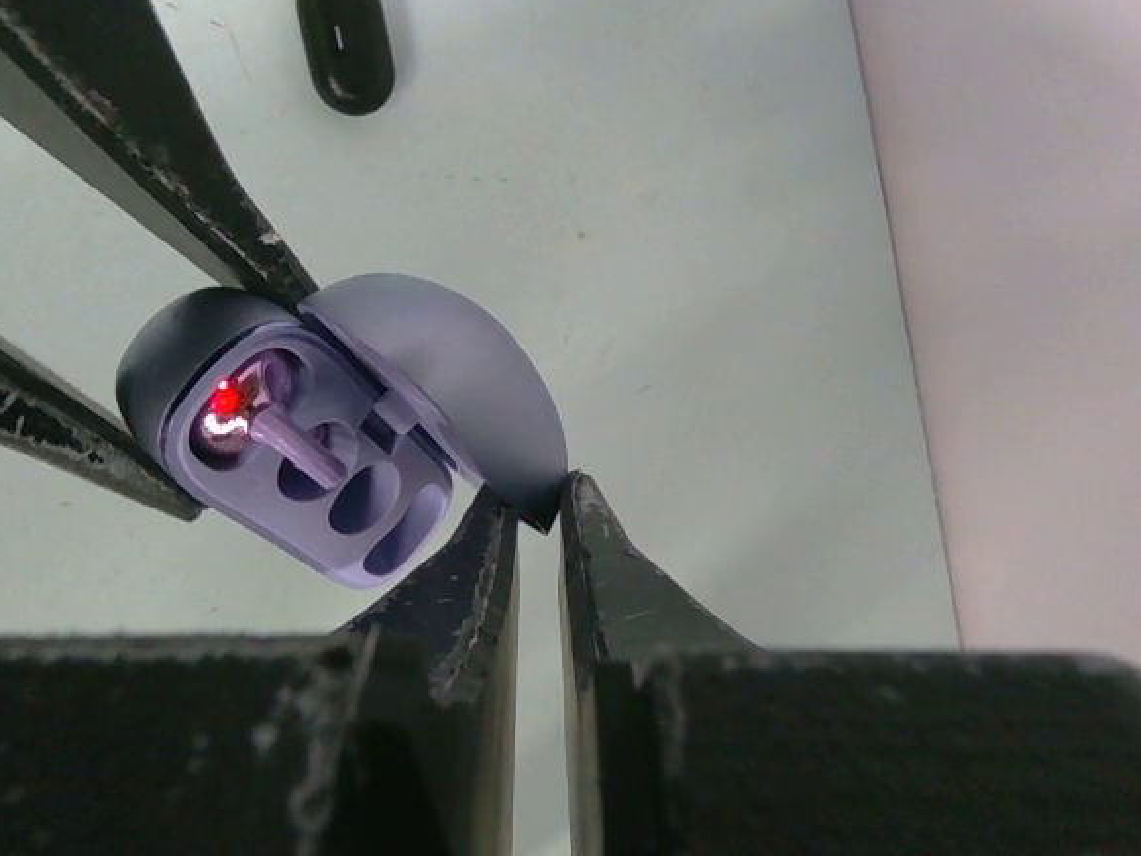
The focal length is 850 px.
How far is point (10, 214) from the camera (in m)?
0.350
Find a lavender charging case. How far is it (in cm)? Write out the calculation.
Location: (395, 383)
Edge pixels: (150, 449), (557, 414)
Apparent size = sqrt((557 - 150)^2 + (449 - 414)^2) = 409 px
Real size ≈ 5.6 cm
Depth = focal length * real size / apparent size = 850 * 5.6 / 409 = 11.6 cm
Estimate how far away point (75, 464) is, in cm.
10.9
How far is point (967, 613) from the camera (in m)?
0.731
